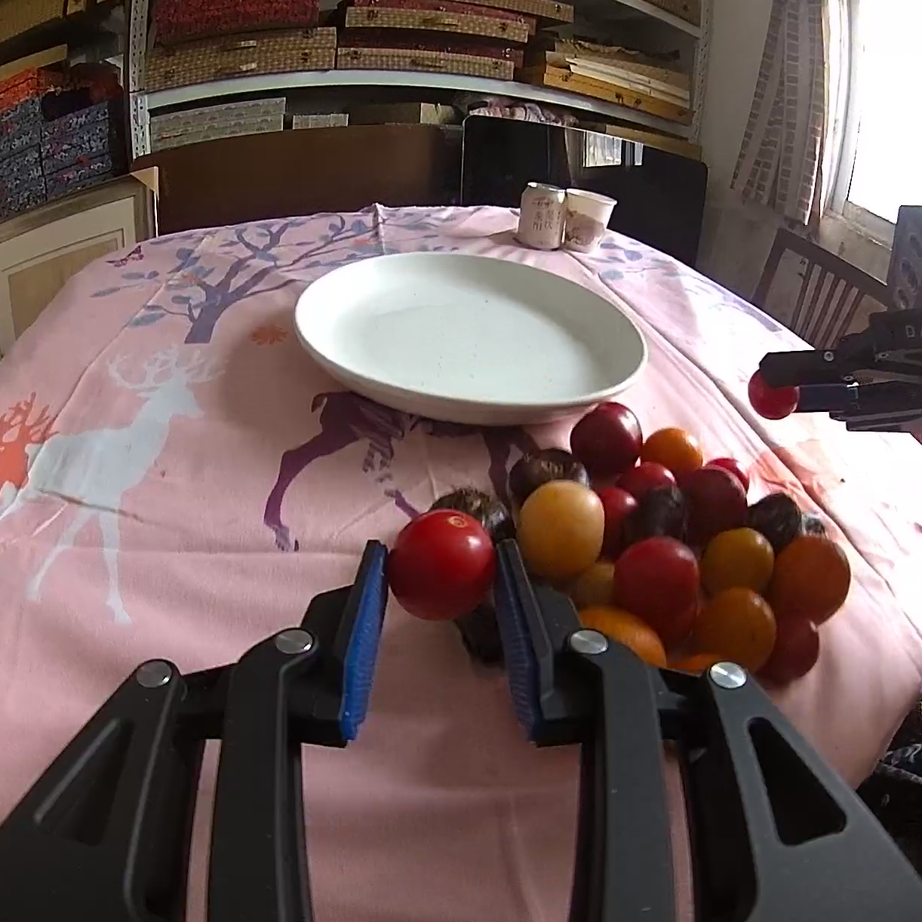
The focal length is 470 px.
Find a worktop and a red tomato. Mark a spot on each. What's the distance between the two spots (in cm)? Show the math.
Worktop: at (145, 548), depth ≈ 18.5 cm
Red tomato: at (441, 575), depth ≈ 11.1 cm
Offset across the image ≈ 14.2 cm
Depth offset = 18.5 - 11.1 = 7.4 cm
Straight-line distance = √(offset across the image² + depth offset²) = √(14.2² + 7.4²) = 16.0 cm
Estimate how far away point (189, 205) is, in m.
1.021
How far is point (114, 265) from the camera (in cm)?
50.9
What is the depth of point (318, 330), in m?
0.308
